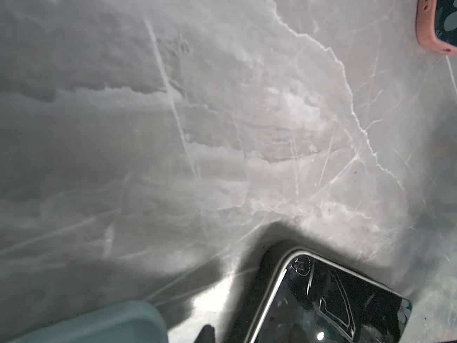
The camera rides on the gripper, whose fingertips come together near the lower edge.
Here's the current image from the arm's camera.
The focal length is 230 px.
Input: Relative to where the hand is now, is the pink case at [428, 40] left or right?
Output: Hmm, right.
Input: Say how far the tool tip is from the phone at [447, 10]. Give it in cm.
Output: About 23.6 cm straight-line.
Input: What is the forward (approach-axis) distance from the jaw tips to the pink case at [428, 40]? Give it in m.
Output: About 0.133 m.
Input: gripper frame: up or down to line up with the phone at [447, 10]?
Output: It's up.
